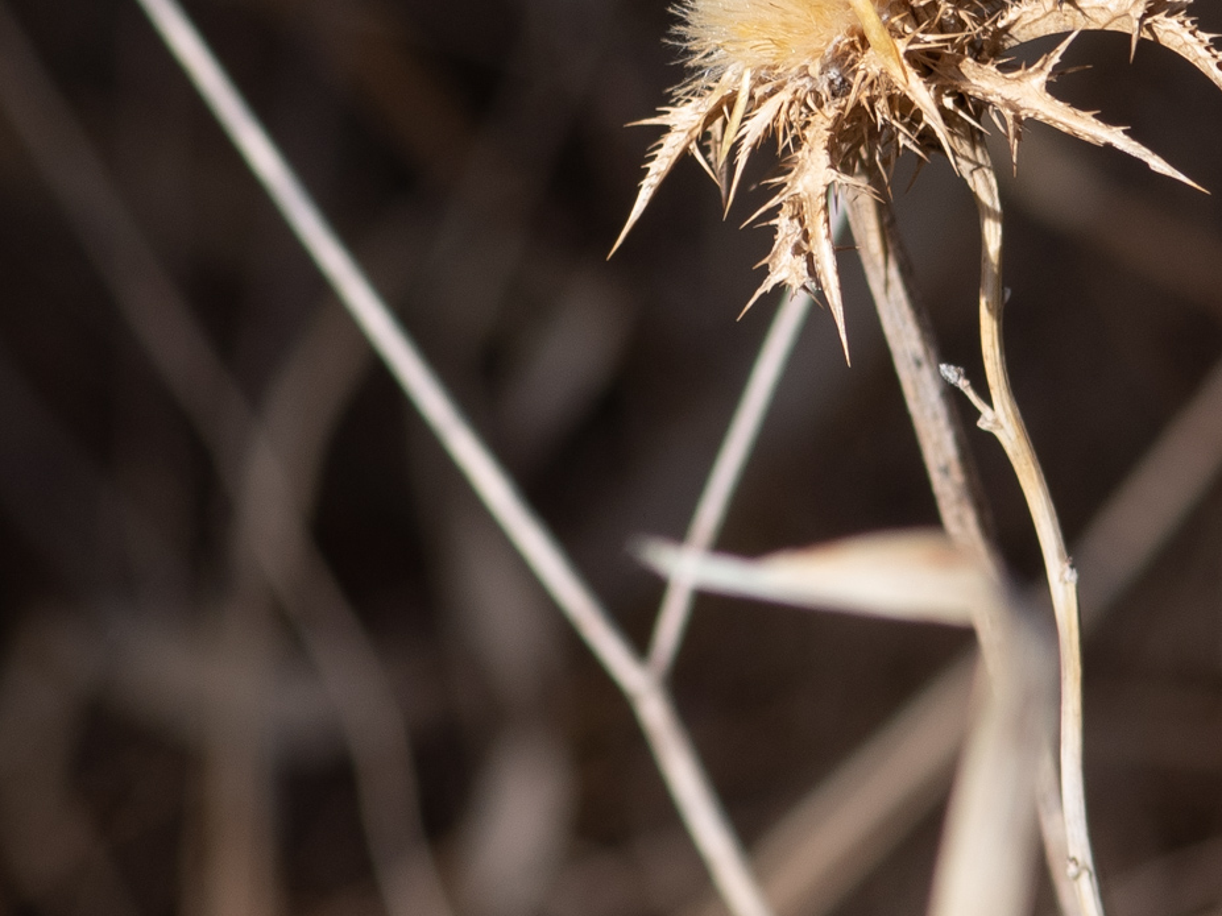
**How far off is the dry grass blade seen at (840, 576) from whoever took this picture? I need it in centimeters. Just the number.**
11.4

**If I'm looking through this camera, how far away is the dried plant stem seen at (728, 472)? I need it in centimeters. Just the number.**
14.8

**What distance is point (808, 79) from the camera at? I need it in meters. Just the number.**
0.110

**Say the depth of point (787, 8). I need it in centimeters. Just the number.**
10.8

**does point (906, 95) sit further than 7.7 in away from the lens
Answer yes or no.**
no

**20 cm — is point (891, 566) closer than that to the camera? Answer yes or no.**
yes

